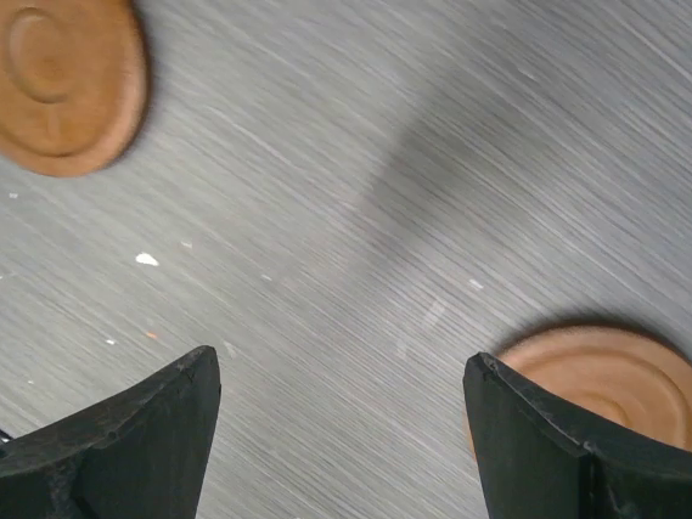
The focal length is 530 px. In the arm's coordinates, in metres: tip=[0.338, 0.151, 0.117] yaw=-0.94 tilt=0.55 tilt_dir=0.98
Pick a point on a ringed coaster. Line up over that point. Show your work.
Ringed coaster: pixel (44, 57)
Going straight down, the gripper lands at: (392, 258)
Gap right in the image: about -0.162 m
Gap up in the image: about 0.090 m
Image right, in the arm's axes = (cos(yaw), sin(yaw)) = (cos(-0.94), sin(-0.94)) = (0.590, -0.808)
Image up, in the arm's axes = (-sin(yaw), cos(yaw)) = (0.808, 0.590)
Move = gap right * image right + gap up * image up = -0.162 * (0.590, -0.808) + 0.090 * (0.808, 0.590) = (-0.023, 0.184) m
New position = tip + move = (0.338, 0.151) + (-0.023, 0.184) = (0.315, 0.335) m
Length of the move = sqrt((-0.023)^2 + 0.184^2) = 0.185 m
Lined up before moving (within 0.02 m)? 0.185 >= 0.02, so no
